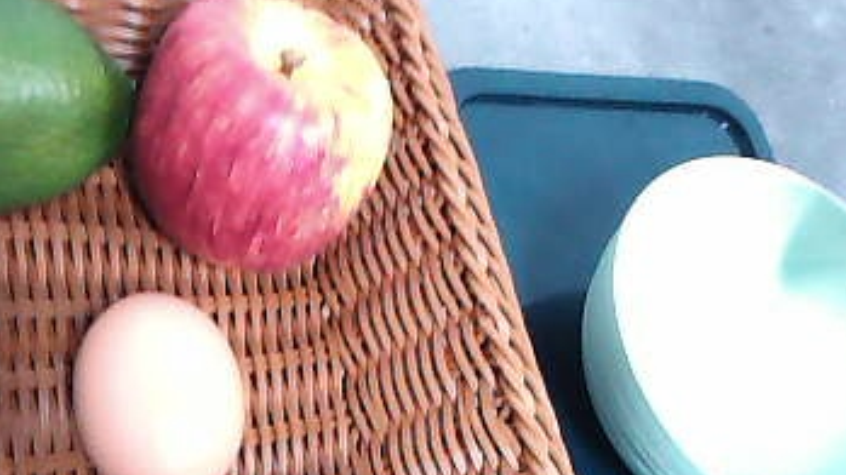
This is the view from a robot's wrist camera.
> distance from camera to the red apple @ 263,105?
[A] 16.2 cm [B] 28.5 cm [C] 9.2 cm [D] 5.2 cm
B
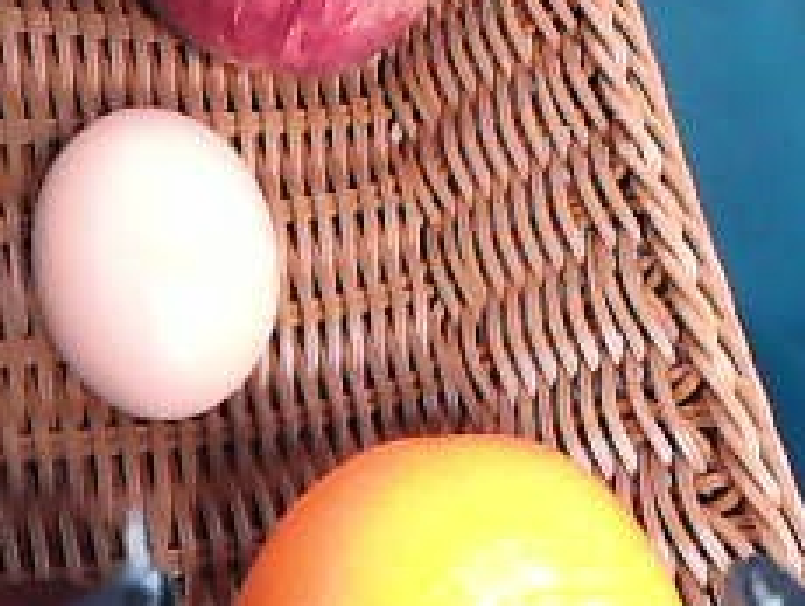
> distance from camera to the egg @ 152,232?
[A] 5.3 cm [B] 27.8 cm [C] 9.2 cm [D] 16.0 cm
B
